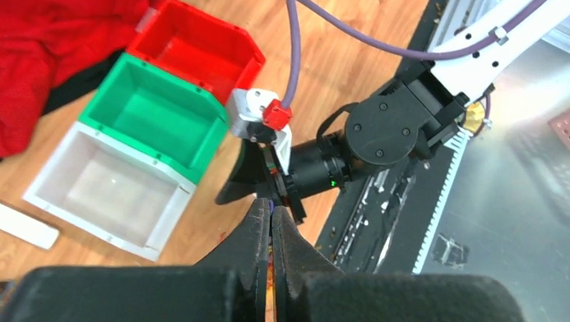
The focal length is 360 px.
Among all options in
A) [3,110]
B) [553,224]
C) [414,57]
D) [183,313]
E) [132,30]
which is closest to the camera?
[183,313]

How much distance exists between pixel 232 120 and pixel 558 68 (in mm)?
742

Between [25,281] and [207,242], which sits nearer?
[25,281]

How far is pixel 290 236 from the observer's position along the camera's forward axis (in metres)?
0.10

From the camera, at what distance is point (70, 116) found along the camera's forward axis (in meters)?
0.55

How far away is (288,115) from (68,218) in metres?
0.33

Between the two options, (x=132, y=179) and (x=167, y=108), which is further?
(x=167, y=108)

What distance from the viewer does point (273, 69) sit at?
0.63 meters

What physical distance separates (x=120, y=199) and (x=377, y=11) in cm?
58.0

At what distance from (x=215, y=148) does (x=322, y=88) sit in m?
0.22

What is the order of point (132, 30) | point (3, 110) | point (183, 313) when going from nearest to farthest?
point (183, 313), point (3, 110), point (132, 30)

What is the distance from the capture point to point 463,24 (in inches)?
28.47

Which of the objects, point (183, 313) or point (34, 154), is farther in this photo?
point (34, 154)

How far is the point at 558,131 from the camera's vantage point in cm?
66.8

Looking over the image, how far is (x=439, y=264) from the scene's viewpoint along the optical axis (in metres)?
0.57

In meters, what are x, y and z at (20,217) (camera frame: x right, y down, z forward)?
(-0.367, 0.078, 0.474)

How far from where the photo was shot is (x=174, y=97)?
0.55 m

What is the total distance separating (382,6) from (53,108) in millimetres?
622

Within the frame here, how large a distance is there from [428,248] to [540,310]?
0.668 ft

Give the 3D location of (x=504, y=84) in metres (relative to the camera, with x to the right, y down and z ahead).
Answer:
(0.421, -0.148, 0.694)

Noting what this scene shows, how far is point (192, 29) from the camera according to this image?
581 millimetres

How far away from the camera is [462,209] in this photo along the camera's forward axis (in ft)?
1.98

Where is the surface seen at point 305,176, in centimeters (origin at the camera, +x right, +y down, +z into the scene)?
(2.0, 1.5, 35.4)
